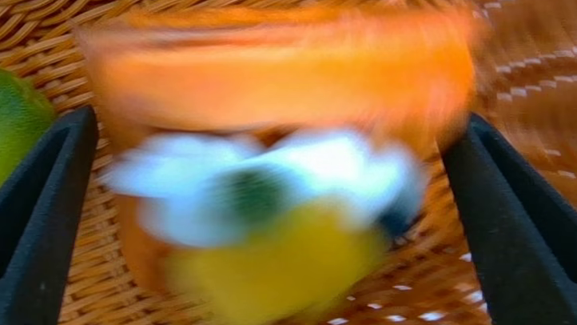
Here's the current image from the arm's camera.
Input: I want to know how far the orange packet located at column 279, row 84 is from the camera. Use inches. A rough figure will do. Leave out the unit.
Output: 4
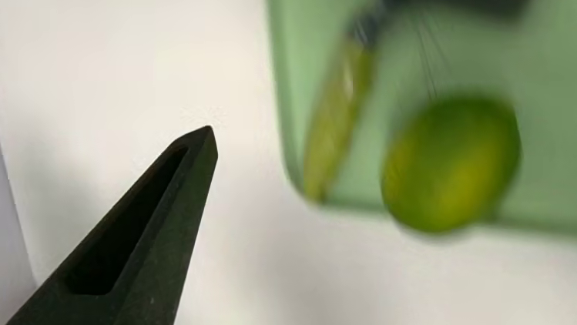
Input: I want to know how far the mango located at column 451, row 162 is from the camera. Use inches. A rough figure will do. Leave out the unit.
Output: 9
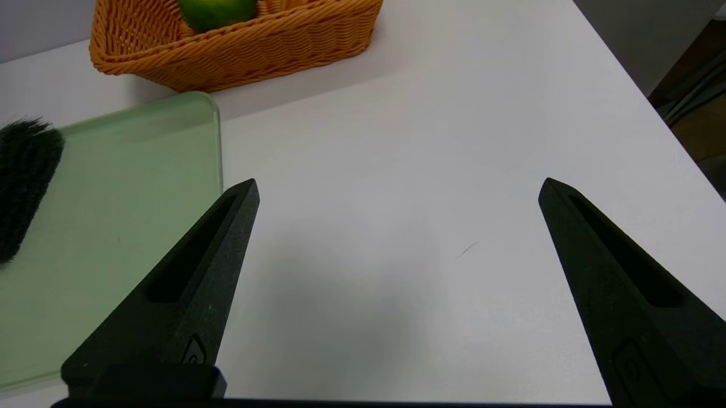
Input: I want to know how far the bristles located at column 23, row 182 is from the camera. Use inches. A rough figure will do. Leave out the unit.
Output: 14
